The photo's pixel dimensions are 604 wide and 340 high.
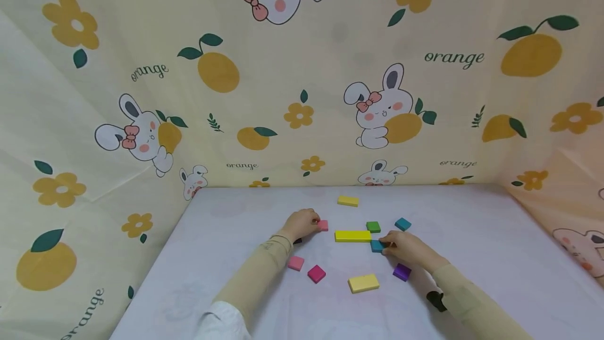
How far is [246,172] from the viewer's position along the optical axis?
72.5 cm

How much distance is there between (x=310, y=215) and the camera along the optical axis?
0.564m

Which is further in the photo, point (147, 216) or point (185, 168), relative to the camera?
point (185, 168)

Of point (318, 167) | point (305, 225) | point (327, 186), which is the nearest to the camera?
point (305, 225)

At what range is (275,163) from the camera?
2.212 feet

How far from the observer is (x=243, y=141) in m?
0.607

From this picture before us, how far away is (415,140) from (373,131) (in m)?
0.119

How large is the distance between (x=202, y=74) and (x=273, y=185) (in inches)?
16.86

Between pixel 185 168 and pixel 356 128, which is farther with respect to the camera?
pixel 185 168

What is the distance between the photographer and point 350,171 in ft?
2.269

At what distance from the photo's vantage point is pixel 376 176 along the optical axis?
2.315 ft

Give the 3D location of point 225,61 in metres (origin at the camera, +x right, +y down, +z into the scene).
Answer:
(-0.141, -0.237, 0.445)

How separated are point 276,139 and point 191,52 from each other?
270mm

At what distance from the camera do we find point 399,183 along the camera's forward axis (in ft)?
2.413

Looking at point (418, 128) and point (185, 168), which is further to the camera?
point (185, 168)

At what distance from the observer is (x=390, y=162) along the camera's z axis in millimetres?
648

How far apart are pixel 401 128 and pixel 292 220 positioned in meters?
0.362

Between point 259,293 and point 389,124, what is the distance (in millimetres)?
477

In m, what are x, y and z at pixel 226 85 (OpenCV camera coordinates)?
(-0.150, -0.200, 0.483)

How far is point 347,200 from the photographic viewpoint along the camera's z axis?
681 millimetres

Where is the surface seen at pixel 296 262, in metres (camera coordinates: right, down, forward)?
(-0.001, 0.246, 0.540)

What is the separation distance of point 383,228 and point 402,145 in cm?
25.1

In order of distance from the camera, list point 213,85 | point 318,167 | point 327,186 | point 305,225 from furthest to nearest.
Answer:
1. point 327,186
2. point 318,167
3. point 305,225
4. point 213,85
